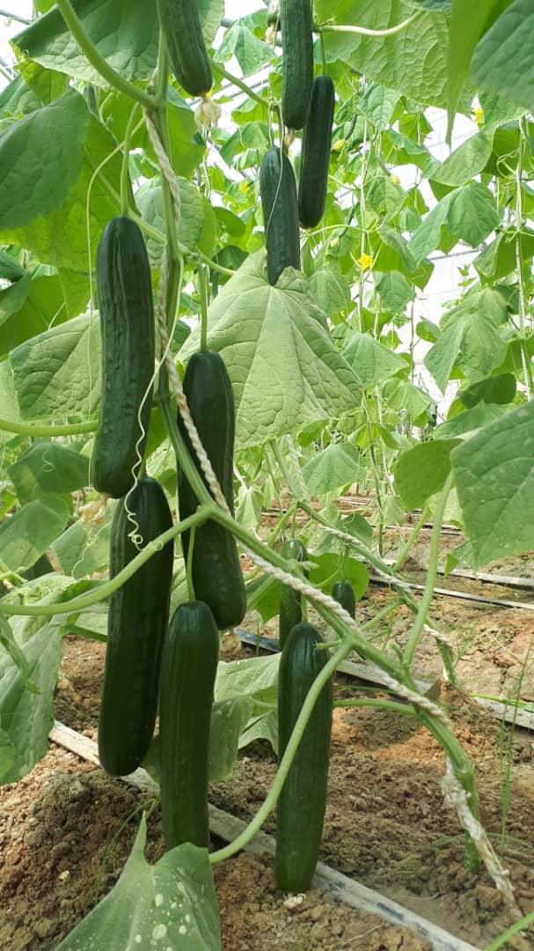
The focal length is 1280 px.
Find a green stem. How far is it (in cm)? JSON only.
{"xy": [283, 760], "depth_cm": 68.3}
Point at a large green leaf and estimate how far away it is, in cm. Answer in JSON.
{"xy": [275, 355], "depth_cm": 78.5}
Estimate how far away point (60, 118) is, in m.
0.789
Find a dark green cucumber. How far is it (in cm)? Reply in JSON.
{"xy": [135, 632], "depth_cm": 74.4}
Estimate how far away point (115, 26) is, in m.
0.753
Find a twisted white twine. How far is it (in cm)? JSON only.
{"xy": [310, 593], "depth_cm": 70.8}
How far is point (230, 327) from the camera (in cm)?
80.0
